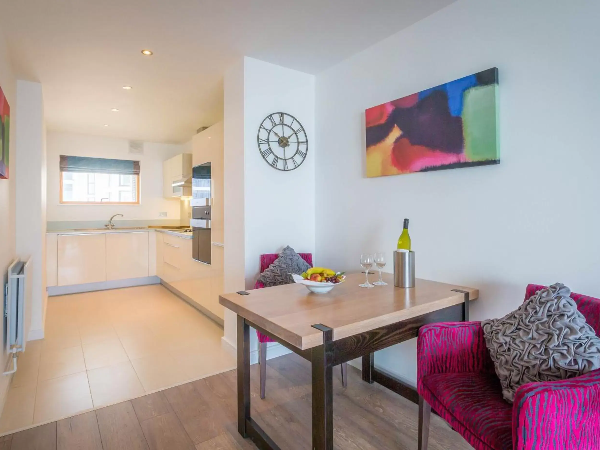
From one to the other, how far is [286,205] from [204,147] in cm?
132

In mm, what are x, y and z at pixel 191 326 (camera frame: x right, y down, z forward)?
(-1123, 1047, 3636)

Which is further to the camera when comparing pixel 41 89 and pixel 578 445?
pixel 41 89

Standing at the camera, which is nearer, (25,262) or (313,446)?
(313,446)

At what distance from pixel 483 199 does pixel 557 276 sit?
1.70ft

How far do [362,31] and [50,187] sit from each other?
5.03m

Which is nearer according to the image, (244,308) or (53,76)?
(244,308)

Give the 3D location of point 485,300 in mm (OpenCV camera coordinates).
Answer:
(1023, 419, 1963)

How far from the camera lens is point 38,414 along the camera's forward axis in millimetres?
2065

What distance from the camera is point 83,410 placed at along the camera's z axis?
210cm

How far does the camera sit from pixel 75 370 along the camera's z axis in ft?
8.65

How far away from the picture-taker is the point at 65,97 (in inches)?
143

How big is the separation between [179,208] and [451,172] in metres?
5.16

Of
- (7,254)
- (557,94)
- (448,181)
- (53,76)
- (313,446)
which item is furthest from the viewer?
(53,76)

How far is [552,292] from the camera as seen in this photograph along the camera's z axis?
1398mm

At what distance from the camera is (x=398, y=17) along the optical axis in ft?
7.32

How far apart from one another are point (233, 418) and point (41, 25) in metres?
2.73

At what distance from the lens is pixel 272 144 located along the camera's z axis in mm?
2889

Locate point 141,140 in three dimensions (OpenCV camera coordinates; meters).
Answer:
(-2.61, -1.38, 5.79)

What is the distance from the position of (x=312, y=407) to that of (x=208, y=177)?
8.94 feet

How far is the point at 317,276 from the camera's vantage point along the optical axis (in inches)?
73.5

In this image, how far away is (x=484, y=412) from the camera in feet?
4.13

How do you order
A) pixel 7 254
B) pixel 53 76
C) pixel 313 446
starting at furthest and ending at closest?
1. pixel 53 76
2. pixel 7 254
3. pixel 313 446
